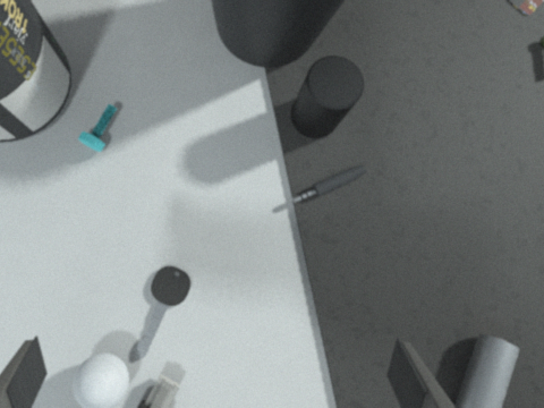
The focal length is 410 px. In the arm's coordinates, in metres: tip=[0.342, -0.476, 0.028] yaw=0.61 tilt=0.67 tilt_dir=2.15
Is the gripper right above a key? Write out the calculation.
Key: pixel (164, 297)
Where the gripper would land if lowered vertically: (214, 323)
Gap right in the image ~ -0.027 m
Gap up in the image ~ 0.014 m
Image right, in the arm's axes = (cos(yaw), sin(yaw)) = (cos(0.61), sin(0.61)) = (0.820, 0.573)
Image up, in the arm's axes = (-sin(yaw), cos(yaw)) = (-0.573, 0.820)
Move = gap right * image right + gap up * image up = -0.027 * (0.820, 0.573) + 0.014 * (-0.573, 0.820) = (-0.030, -0.004) m
New position = tip + move = (0.342, -0.476) + (-0.030, -0.004) = (0.312, -0.480) m
Distance to move = sqrt((-0.030)**2 + (-0.004)**2) = 0.030 m
Lined up (within 0.02 m)? 0.030 >= 0.02, so no
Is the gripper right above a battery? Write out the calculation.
Battery: pixel (487, 373)
Where the gripper would land if lowered vertically: (214, 323)
Gap right in the image ~ 0.136 m
Gap up in the image ~ -0.022 m
Image right, in the arm's axes = (cos(yaw), sin(yaw)) = (cos(0.61), sin(0.61)) = (0.820, 0.573)
Image up, in the arm's axes = (-sin(yaw), cos(yaw)) = (-0.573, 0.820)
Move = gap right * image right + gap up * image up = 0.136 * (0.820, 0.573) + (-0.022) * (-0.573, 0.820) = (0.124, 0.060) m
New position = tip + move = (0.342, -0.476) + (0.124, 0.060) = (0.466, -0.416) m
Distance to move = sqrt(0.124**2 + 0.060**2) = 0.138 m
Lined up (within 0.02 m)? 0.138 >= 0.02, so no
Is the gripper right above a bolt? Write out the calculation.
Bolt: pixel (98, 130)
Where the gripper would land if lowered vertically: (214, 323)
Gap right in the image ~ -0.068 m
Gap up in the image ~ 0.106 m
Image right, in the arm's axes = (cos(yaw), sin(yaw)) = (cos(0.61), sin(0.61)) = (0.820, 0.573)
Image up, in the arm's axes = (-sin(yaw), cos(yaw)) = (-0.573, 0.820)
Move = gap right * image right + gap up * image up = -0.068 * (0.820, 0.573) + 0.106 * (-0.573, 0.820) = (-0.116, 0.048) m
New position = tip + move = (0.342, -0.476) + (-0.116, 0.048) = (0.226, -0.428) m
Distance to move = sqrt((-0.116)**2 + 0.048**2) = 0.126 m
Lined up (within 0.02 m)? 0.126 >= 0.02, so no
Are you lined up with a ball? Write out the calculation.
Ball: pixel (101, 381)
Where the gripper would land if lowered vertically: (214, 323)
Gap right in the image ~ -0.053 m
Gap up in the image ~ -0.024 m
Image right, in the arm's axes = (cos(yaw), sin(yaw)) = (cos(0.61), sin(0.61)) = (0.820, 0.573)
Image up, in the arm's axes = (-sin(yaw), cos(yaw)) = (-0.573, 0.820)
Move = gap right * image right + gap up * image up = -0.053 * (0.820, 0.573) + (-0.024) * (-0.573, 0.820) = (-0.030, -0.050) m
New position = tip + move = (0.342, -0.476) + (-0.030, -0.050) = (0.312, -0.526) m
Distance to move = sqrt((-0.030)**2 + (-0.050)**2) = 0.058 m
Lined up (within 0.02 m)? 0.058 >= 0.02, so no
